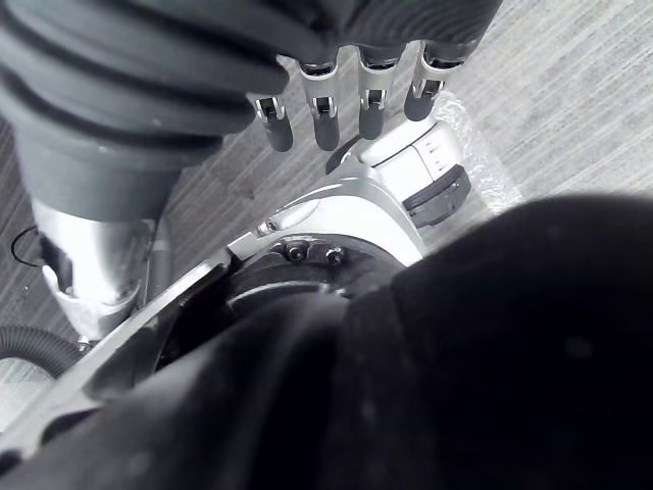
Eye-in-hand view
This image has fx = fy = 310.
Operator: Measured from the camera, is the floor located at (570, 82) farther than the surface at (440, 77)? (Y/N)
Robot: Y.
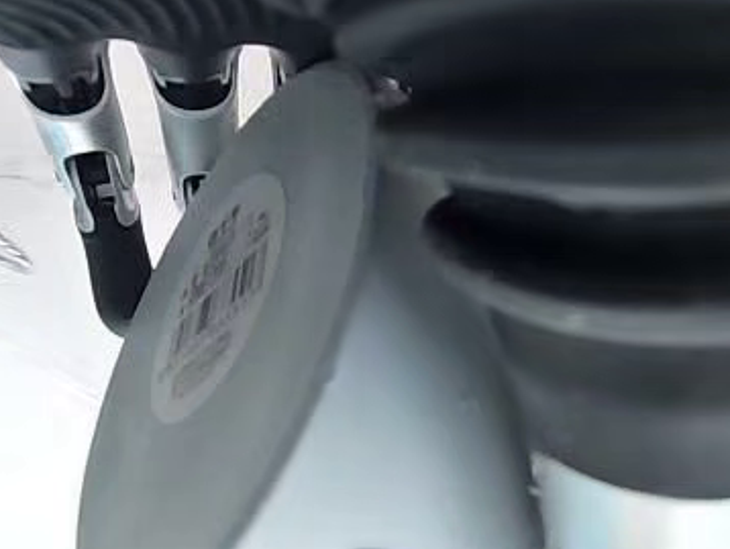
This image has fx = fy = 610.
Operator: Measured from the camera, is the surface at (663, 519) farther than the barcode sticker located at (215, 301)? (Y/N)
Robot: N.
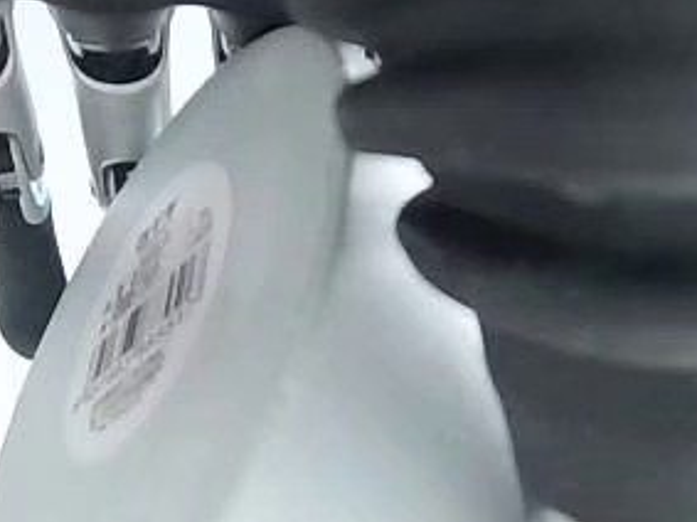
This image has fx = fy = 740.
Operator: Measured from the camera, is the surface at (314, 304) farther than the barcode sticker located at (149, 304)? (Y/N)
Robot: N.
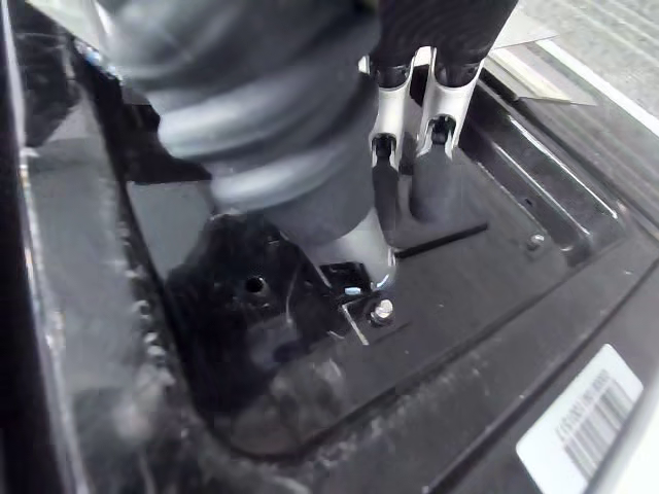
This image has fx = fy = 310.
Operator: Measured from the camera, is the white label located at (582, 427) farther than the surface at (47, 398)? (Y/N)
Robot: Y.
